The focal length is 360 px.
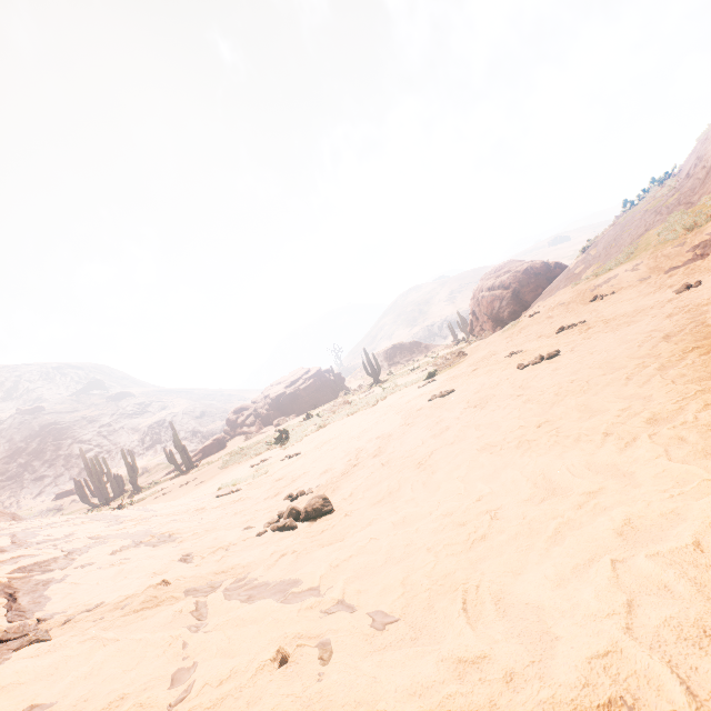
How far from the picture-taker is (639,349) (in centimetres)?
459

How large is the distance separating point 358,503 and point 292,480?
2.79 meters

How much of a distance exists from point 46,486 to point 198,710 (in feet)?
235

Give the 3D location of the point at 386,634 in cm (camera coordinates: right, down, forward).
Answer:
(11, 99, 127)

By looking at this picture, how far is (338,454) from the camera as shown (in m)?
6.54

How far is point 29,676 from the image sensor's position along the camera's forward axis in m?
1.23

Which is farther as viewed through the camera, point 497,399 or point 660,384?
point 497,399

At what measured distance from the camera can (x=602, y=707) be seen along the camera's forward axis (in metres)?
0.80

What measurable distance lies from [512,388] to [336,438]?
15.6ft

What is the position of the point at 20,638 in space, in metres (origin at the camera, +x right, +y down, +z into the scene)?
(-1.51, 1.27, 1.60)

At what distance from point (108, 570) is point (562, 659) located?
303 cm

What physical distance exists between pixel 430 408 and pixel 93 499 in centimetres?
4980

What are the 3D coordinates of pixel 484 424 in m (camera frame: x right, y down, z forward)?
(1.59, 0.85, 4.36)

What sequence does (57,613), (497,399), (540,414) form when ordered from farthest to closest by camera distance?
(497,399) → (540,414) → (57,613)

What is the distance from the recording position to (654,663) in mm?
856

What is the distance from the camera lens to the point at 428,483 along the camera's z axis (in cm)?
329

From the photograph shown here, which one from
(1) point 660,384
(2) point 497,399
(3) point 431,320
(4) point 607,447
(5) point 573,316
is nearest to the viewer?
(4) point 607,447

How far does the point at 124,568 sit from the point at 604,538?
3108mm

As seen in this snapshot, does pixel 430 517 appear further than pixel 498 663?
Yes

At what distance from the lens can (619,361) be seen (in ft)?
14.4

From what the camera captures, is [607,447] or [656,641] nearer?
[656,641]

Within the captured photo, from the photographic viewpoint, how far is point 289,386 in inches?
1528

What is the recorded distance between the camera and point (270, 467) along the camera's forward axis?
904 cm
